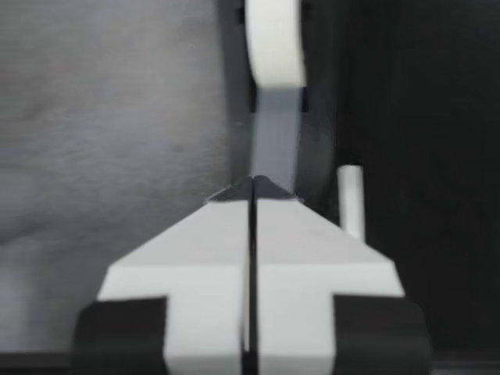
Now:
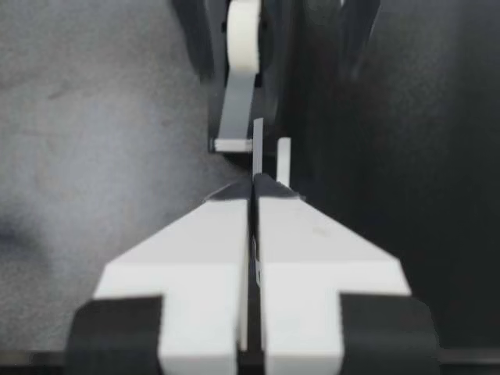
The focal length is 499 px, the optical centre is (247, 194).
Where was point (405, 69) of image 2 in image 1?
out of view
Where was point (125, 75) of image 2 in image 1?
[113, 80]
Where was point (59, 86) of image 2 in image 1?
[31, 101]
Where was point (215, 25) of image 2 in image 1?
[226, 17]
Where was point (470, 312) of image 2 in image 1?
out of view
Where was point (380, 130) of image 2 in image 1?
out of view
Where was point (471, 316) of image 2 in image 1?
out of view
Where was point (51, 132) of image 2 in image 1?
[32, 166]
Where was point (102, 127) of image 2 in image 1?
[95, 158]
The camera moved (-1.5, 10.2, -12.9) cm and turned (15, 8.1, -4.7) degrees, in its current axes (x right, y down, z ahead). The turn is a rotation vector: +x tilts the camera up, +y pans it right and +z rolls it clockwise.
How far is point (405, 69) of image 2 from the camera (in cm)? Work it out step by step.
Match in image 1: out of view, so can't triangulate
Estimated depth ≈ 38.6 cm
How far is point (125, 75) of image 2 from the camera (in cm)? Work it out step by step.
Match in image 1: (113, 80)
Lens distortion: small
Without the rotation = (113, 80) rotated by (-15, -8.1, 4.7) degrees = (43, 197)
Parallax in y = 197 - 75 = 122 px
Pixels from centre = 197 - 194 = 3 px
Depth = (focal length * move down - pixels from centre * move ahead) / parallax = (499 * 10.2 - 3 * (-12.9)) / 122 = (5089.8 - (-38.7)) / 122 = 5128.5 / 122 = 42.0 cm
